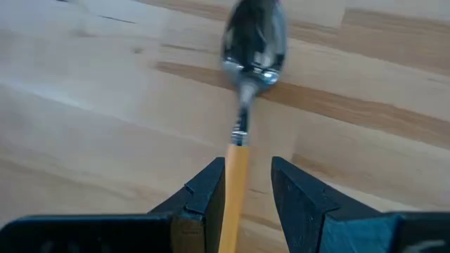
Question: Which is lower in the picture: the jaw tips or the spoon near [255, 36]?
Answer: the jaw tips

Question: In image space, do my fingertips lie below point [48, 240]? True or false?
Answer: false

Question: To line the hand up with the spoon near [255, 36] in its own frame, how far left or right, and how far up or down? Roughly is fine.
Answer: right: 0.01 meters, then up: 0.06 meters

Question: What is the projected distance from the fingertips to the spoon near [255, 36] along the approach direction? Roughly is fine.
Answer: 0.05 meters

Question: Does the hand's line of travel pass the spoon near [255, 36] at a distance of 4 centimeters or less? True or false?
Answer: false

